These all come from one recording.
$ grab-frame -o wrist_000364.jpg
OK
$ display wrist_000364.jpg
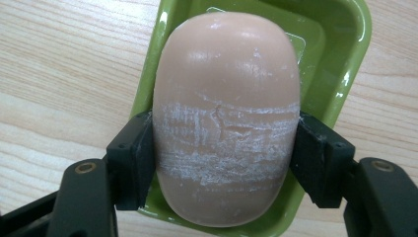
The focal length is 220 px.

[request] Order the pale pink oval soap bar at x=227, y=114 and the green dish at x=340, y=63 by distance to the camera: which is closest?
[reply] The pale pink oval soap bar
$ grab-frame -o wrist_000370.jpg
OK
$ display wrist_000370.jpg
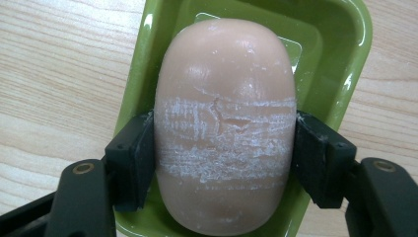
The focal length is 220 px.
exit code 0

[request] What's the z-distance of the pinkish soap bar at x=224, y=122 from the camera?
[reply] 72 millimeters
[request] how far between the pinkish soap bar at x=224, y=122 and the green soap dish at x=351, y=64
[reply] 61 millimeters
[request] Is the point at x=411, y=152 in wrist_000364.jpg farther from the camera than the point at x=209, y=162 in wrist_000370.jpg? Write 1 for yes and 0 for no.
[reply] 1
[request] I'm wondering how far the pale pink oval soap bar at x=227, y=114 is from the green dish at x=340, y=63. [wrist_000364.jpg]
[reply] 68 millimeters
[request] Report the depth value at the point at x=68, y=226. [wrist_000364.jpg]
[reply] 46 millimeters
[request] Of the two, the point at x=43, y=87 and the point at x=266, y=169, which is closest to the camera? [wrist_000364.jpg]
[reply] The point at x=266, y=169
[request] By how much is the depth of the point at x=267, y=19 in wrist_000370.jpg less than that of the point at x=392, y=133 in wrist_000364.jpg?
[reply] 26 millimeters
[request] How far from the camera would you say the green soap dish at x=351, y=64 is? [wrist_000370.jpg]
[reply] 88 millimeters
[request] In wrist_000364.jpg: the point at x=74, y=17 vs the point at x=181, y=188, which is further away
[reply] The point at x=74, y=17
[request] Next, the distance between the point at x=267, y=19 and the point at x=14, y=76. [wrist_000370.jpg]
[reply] 145 millimeters
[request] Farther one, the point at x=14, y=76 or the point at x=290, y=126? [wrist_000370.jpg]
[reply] The point at x=14, y=76
